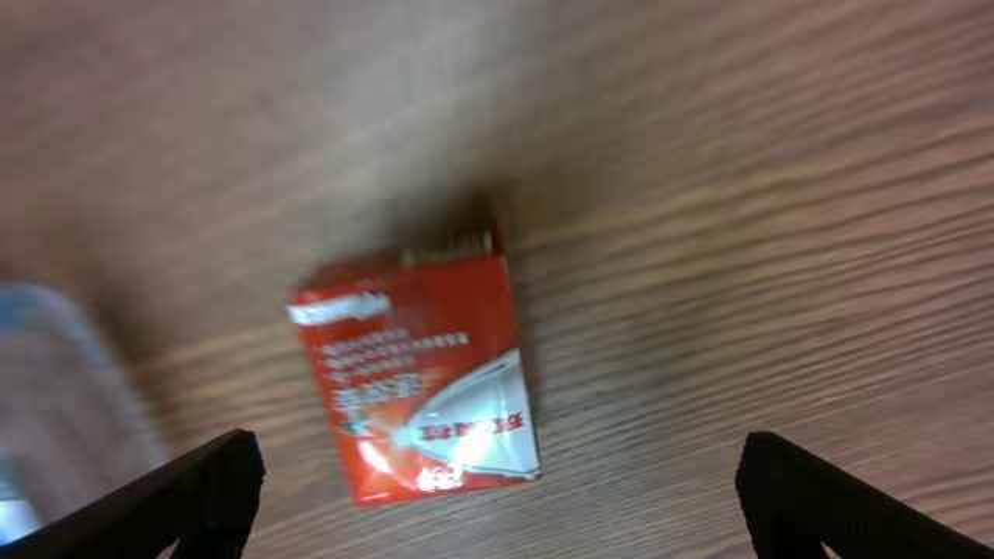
the red packet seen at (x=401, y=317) L/R of the jaws = left
approach-axis distance from the fingertips to the red packet = 0.072 m
